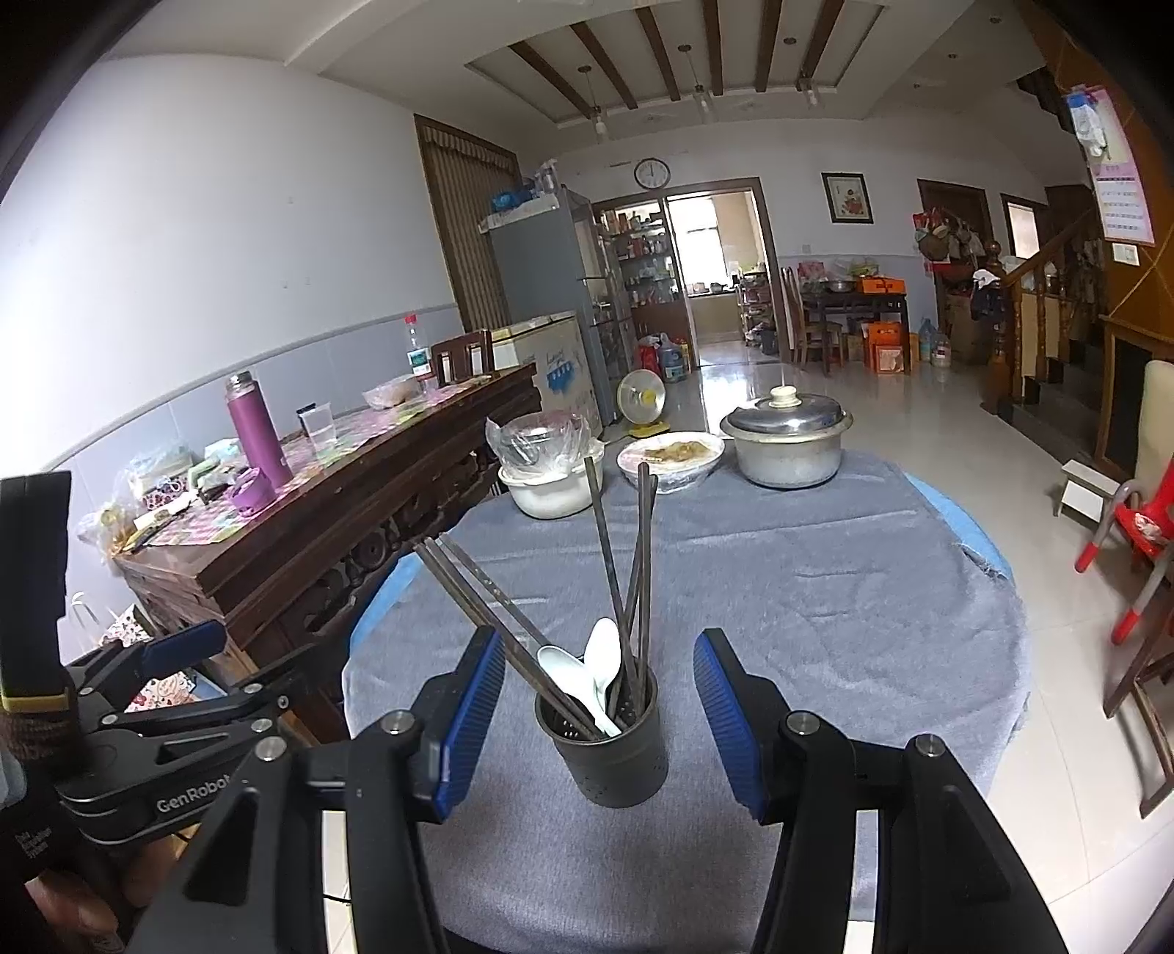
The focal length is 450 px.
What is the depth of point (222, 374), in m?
1.106
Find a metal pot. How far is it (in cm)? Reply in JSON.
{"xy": [789, 435], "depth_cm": 61.2}
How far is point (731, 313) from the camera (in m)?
4.747
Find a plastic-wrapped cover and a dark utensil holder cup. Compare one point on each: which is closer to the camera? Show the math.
Plastic-wrapped cover: at (544, 445), depth ≈ 69.5 cm
Dark utensil holder cup: at (625, 770), depth ≈ 26.4 cm
Depths: 26.4 < 69.5
Answer: dark utensil holder cup
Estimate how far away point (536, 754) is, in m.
0.350
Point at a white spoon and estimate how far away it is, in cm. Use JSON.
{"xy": [572, 677], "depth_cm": 28.9}
